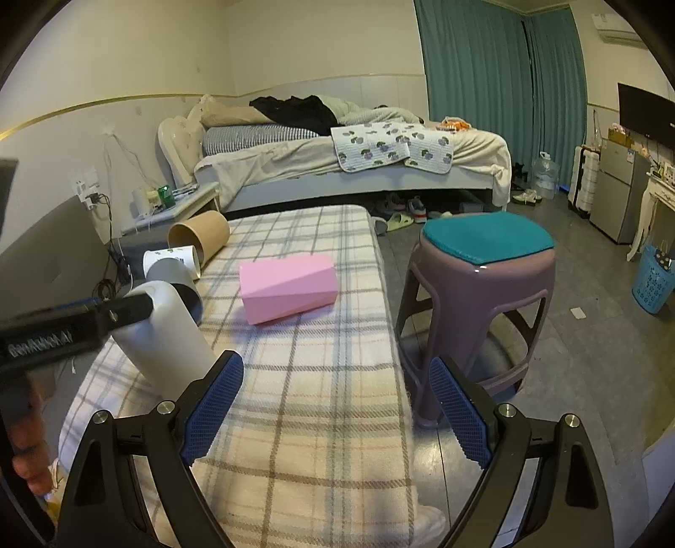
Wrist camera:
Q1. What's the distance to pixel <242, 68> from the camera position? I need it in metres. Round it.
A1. 1.99

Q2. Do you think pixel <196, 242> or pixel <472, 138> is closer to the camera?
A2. pixel <196, 242>

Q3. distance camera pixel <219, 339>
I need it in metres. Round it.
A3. 0.26

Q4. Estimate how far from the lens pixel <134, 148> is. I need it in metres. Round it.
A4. 0.96

